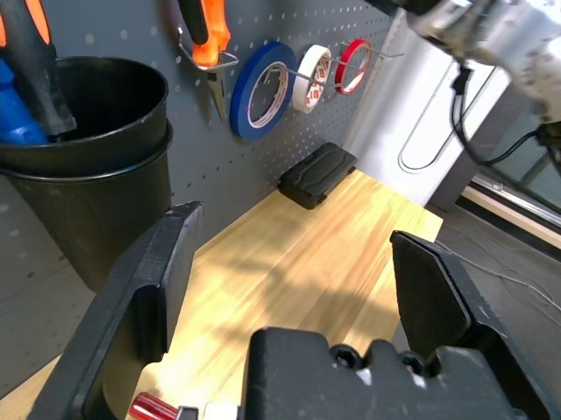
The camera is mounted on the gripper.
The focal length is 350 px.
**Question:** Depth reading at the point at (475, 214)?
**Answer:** Depth: 198.2 centimetres.

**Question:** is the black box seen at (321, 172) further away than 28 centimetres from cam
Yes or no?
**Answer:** Yes.

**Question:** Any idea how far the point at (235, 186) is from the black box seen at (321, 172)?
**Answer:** Just about 23.6 centimetres.

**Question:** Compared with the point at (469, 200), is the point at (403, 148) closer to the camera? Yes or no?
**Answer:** Yes.

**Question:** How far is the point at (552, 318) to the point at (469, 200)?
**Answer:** I get 72.7 centimetres.

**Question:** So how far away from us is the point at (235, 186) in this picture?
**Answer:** I'd say 49.4 centimetres.

